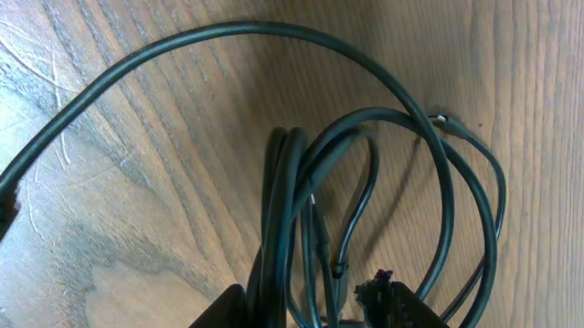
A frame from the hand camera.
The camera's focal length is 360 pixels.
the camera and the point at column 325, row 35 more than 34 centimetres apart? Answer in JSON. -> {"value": false}
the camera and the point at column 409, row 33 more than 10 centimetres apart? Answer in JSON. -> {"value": true}
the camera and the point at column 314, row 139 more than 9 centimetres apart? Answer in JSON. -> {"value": true}
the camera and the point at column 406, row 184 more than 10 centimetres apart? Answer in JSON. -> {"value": true}
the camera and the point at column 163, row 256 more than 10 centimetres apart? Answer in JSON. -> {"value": true}
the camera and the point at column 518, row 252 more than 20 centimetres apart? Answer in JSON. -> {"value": true}
